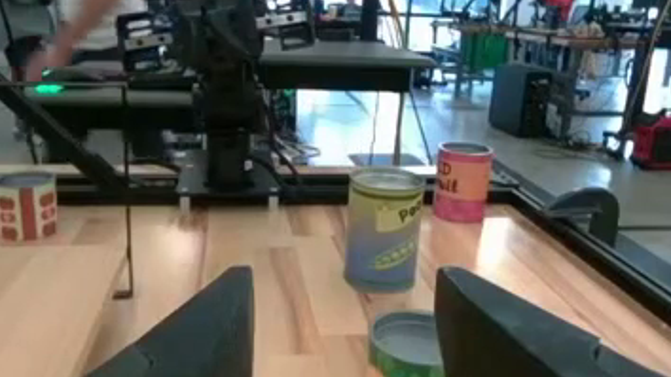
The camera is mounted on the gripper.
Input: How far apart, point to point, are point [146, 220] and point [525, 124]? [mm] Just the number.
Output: 4735
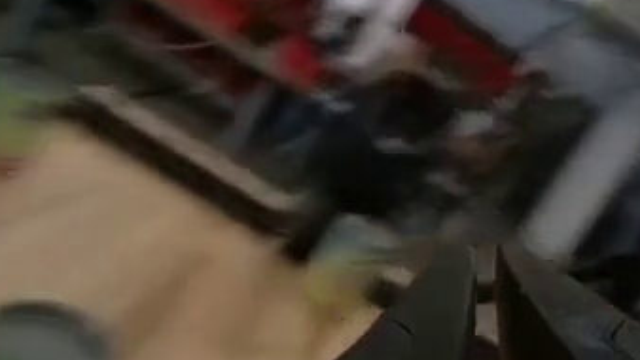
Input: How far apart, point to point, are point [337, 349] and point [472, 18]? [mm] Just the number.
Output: 3838
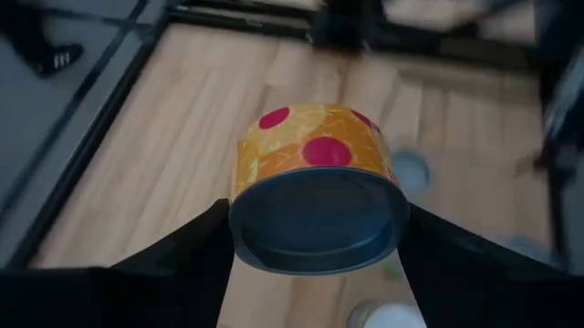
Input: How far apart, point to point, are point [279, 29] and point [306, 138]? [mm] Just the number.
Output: 568
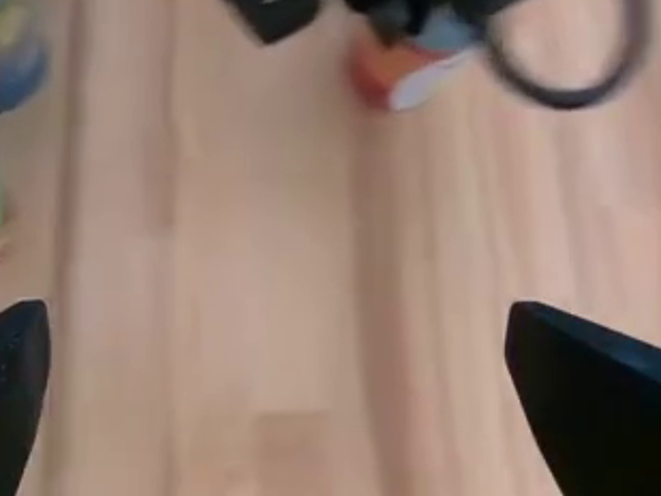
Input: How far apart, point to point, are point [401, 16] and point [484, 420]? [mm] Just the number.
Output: 243
